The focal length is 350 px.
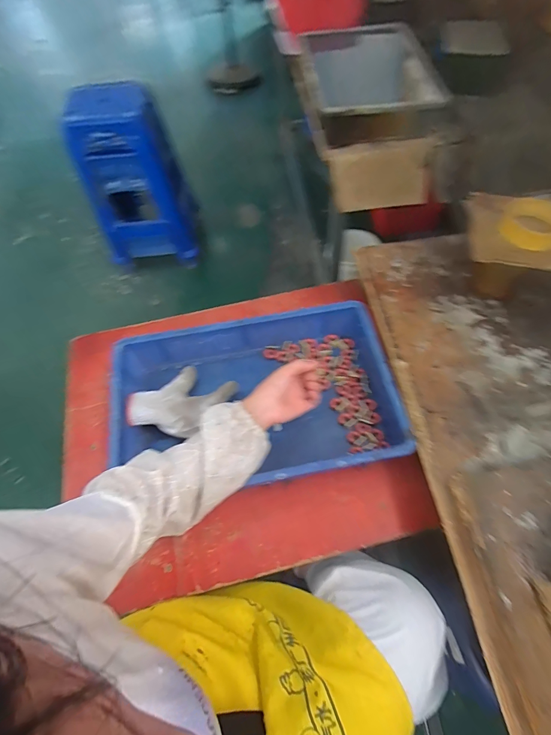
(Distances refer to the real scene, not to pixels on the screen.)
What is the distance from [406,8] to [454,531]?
1536 millimetres

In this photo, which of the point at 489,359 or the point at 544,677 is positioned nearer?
the point at 544,677

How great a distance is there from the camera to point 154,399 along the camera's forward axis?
573 mm

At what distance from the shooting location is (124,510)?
0.348 m

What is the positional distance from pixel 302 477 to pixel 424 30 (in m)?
1.354

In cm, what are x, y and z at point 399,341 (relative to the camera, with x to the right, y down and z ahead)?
(20.3, -3.8, 56.6)

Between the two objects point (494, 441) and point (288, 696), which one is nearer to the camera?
point (288, 696)

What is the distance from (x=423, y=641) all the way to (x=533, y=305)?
21.46 inches

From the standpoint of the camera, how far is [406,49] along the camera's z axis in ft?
3.831

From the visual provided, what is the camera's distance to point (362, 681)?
13.13 inches

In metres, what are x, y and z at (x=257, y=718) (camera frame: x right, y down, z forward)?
(-0.020, 0.376, 0.340)

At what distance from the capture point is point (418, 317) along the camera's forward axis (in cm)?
59.9

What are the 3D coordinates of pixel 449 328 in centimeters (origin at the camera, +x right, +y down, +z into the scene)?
(29.4, -6.2, 58.4)

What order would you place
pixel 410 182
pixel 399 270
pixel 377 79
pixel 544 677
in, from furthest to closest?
pixel 377 79 > pixel 410 182 > pixel 399 270 > pixel 544 677

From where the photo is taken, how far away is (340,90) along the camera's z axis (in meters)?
1.254

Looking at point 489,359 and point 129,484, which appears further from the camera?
point 489,359

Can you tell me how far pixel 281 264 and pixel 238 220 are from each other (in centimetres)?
36.0

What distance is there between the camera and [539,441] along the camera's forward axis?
466 millimetres

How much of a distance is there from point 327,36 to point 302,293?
849mm

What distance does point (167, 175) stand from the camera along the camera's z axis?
1.557 meters

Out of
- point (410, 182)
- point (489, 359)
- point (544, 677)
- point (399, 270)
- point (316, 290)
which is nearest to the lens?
point (544, 677)

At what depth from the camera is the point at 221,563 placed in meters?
0.484

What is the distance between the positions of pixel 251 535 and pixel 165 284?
1.581 metres
